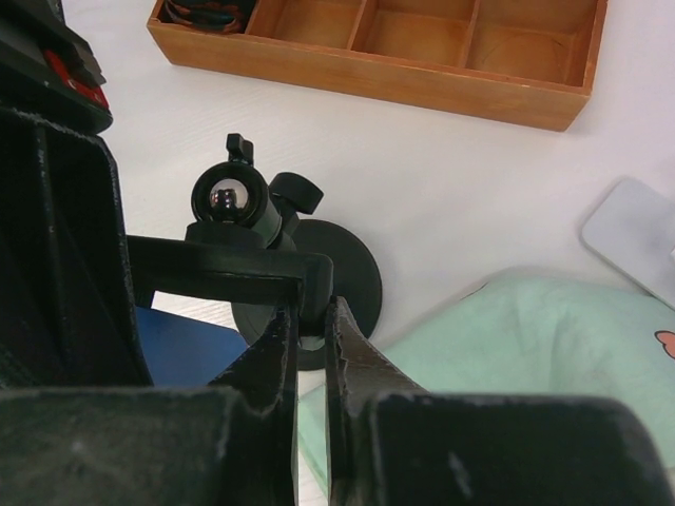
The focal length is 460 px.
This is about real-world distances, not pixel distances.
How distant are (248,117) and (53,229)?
325 millimetres

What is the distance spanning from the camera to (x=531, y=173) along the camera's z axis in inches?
13.90

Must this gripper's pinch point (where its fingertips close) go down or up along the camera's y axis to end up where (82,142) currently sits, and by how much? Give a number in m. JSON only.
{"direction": "up", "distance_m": 0.042}

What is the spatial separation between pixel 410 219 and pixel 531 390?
5.68 inches

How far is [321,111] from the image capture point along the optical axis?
1.261 feet

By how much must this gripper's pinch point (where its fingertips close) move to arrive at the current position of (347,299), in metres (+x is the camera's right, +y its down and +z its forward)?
(0.014, 0.016, 0.178)

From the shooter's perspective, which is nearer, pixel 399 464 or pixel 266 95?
pixel 399 464

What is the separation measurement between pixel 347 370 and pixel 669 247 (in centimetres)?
32.7

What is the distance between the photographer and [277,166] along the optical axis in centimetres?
37.5

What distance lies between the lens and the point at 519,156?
1.173ft

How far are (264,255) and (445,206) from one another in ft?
0.786

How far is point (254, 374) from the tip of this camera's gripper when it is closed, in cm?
6.7

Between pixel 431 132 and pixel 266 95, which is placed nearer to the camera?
pixel 431 132

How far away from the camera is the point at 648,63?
1.209ft

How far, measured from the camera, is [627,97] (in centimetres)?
36.2

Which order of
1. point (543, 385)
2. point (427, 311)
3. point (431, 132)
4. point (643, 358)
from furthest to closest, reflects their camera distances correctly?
point (431, 132) > point (427, 311) > point (543, 385) > point (643, 358)

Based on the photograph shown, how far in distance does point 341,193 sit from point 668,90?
0.870 ft

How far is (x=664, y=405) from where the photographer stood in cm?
24.8

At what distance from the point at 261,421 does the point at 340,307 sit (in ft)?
0.293

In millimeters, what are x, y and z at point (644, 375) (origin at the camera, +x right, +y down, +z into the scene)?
(171, 69, 259)

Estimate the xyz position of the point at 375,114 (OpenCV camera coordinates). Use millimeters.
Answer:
(31, -115, 379)

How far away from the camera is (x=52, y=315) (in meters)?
0.085

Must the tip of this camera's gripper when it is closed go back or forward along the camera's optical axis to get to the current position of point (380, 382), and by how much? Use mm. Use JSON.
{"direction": "back", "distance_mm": 69}

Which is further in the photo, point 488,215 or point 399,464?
point 488,215

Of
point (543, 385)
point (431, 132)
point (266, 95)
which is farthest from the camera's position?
point (266, 95)

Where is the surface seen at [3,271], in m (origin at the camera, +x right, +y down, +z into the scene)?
(-0.061, 0.003, 0.080)

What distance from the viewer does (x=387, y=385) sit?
7.9cm
